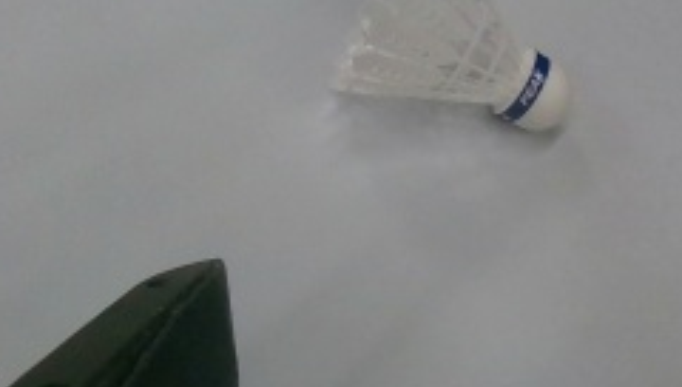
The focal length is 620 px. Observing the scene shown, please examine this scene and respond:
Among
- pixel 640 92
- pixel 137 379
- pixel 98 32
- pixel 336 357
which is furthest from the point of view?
pixel 640 92

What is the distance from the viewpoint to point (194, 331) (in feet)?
0.282

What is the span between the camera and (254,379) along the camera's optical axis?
0.165m

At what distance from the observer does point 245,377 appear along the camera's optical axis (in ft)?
0.543

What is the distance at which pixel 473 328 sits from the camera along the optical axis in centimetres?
17.9

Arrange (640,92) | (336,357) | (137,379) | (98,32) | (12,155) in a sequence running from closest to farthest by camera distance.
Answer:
(137,379) < (336,357) < (12,155) < (98,32) < (640,92)

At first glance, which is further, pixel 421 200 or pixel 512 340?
pixel 421 200

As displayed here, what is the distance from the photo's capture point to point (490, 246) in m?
0.195

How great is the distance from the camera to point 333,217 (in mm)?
194

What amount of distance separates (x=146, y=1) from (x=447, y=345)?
0.156 meters

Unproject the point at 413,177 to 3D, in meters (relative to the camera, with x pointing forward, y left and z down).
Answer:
(0.205, -0.025, -0.005)

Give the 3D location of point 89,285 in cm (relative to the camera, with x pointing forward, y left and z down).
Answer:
(17.4, 6.6, 2.5)

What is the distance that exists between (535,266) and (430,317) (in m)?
0.041

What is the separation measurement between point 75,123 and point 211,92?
0.134ft

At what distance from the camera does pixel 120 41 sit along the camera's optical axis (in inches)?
8.67

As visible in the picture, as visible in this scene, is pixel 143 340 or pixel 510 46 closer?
pixel 143 340

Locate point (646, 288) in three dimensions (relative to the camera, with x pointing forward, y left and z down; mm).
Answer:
(193, -103, 32)

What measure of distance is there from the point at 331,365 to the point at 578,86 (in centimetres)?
14.9

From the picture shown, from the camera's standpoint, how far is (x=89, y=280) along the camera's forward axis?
175 mm

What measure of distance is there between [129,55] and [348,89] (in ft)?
0.234

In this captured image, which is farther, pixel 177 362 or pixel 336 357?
pixel 336 357

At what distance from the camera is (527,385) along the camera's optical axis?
171mm

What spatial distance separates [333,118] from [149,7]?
0.075 meters
